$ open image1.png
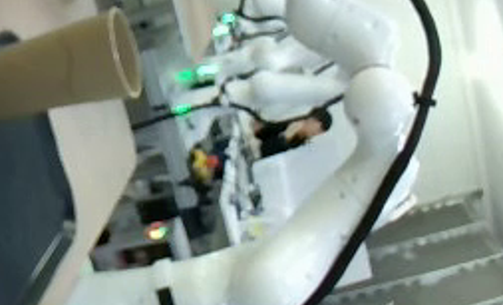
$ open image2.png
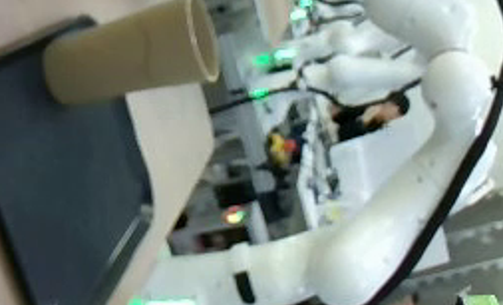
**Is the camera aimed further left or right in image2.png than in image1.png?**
Left

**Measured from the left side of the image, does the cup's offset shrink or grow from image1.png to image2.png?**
Grow

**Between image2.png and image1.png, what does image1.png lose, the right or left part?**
Left

